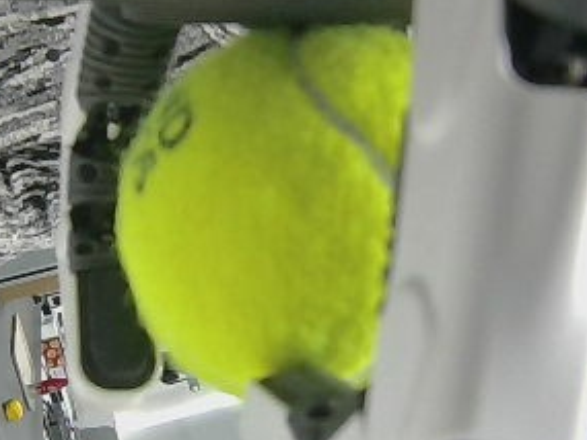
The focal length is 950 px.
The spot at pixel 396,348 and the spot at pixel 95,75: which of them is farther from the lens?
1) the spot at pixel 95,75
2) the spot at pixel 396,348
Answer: 1) the spot at pixel 95,75
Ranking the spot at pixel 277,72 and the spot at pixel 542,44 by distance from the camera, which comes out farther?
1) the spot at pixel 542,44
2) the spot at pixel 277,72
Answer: 2) the spot at pixel 277,72
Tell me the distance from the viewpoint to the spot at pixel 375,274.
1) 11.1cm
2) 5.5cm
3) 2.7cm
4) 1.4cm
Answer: 1) 11.1cm
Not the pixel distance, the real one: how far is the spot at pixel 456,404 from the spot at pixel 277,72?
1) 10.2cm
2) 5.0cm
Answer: 2) 5.0cm
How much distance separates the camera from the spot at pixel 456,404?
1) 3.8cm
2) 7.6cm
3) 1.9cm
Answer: 2) 7.6cm
